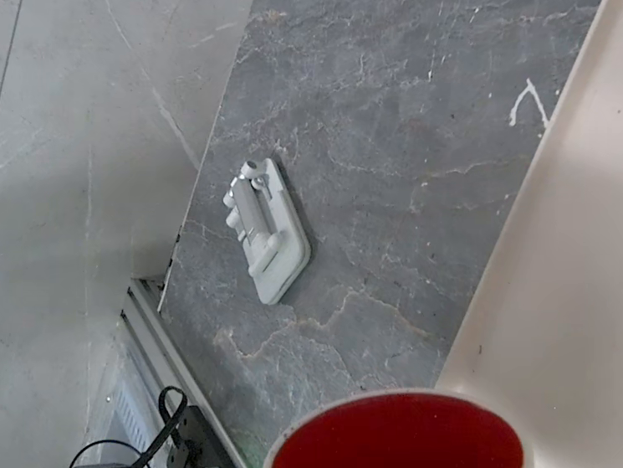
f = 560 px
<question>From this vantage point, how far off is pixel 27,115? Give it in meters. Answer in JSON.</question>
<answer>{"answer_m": 0.587}</answer>
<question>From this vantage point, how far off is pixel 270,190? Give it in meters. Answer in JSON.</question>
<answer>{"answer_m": 0.479}</answer>
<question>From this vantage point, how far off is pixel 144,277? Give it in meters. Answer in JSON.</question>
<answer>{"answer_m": 0.721}</answer>
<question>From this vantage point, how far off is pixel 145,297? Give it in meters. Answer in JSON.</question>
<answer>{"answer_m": 0.684}</answer>
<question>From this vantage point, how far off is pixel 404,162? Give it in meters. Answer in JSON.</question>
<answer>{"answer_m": 0.376}</answer>
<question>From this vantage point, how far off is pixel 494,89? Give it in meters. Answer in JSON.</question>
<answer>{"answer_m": 0.325}</answer>
